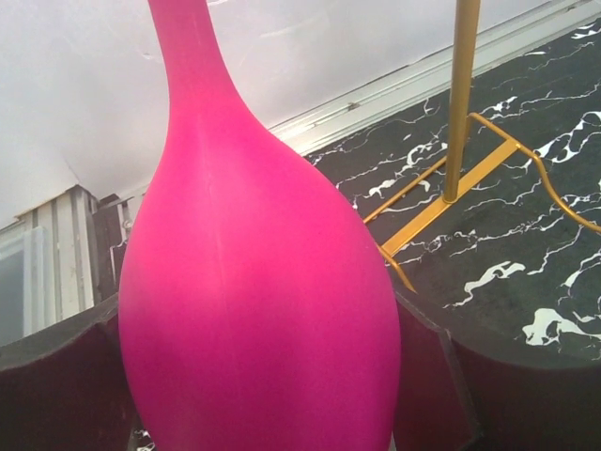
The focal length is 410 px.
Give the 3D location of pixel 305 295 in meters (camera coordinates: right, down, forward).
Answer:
(0.001, 0.014, 0.079)

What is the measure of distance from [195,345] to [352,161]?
384 mm

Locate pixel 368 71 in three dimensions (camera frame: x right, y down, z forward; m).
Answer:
(0.088, -0.201, 0.542)

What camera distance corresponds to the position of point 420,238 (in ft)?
1.262

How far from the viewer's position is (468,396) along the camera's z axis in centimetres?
7.3

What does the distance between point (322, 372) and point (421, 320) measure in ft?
0.083

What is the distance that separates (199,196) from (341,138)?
403 millimetres

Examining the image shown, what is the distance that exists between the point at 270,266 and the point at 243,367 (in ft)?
0.067

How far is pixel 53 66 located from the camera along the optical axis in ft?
1.253

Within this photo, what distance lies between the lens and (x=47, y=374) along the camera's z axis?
66 mm

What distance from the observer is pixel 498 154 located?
0.352 meters

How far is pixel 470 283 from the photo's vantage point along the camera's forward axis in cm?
35.6

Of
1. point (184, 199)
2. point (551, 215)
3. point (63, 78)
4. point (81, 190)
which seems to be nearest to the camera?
point (184, 199)

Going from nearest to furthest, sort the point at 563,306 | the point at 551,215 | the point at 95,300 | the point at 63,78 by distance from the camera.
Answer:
the point at 563,306
the point at 551,215
the point at 63,78
the point at 95,300

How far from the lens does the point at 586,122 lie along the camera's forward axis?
1.327 ft

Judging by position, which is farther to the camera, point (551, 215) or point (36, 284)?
point (36, 284)

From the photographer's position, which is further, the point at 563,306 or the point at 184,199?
the point at 563,306

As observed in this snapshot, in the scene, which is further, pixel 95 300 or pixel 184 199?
pixel 95 300

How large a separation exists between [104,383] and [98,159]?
47.1 cm

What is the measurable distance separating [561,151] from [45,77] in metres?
0.503

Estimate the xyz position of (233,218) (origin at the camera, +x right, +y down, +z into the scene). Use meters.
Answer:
(-0.012, -0.001, 0.074)

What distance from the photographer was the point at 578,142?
0.396 m

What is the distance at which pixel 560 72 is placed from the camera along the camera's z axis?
43.8 centimetres
